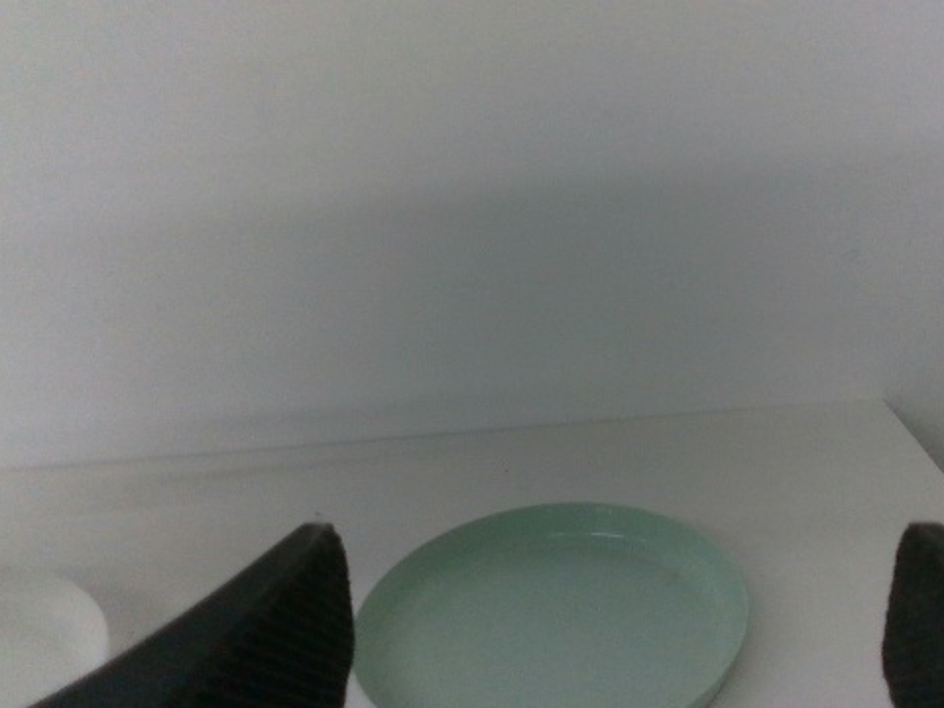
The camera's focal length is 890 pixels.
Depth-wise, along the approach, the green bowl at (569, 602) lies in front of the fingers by 28.6 centimeters.
